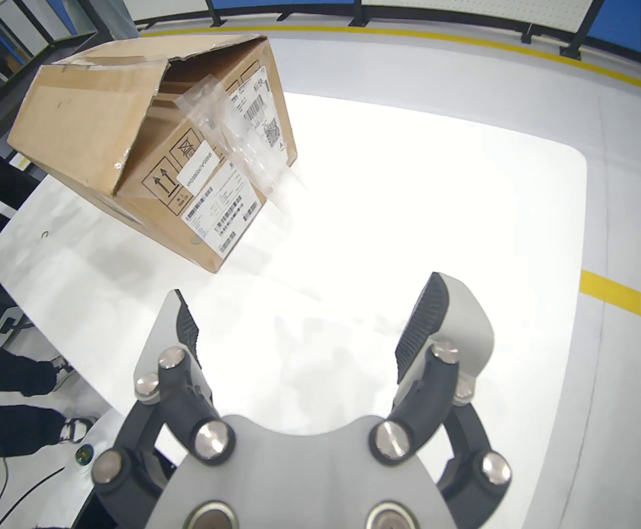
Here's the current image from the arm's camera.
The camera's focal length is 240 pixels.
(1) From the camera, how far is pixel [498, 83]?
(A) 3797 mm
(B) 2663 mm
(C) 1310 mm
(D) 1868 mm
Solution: (C)
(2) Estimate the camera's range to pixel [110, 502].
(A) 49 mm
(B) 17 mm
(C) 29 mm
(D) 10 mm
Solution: (A)
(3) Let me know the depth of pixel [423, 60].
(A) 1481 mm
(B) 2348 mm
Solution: (A)
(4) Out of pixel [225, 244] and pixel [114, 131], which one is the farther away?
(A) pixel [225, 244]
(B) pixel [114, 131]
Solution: (A)
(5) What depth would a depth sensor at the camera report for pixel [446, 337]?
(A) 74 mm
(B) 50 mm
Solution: (A)
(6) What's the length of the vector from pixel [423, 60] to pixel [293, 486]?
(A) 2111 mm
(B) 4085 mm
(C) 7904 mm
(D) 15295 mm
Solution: (A)
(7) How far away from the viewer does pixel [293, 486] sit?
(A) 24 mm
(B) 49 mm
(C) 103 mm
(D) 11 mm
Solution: (B)
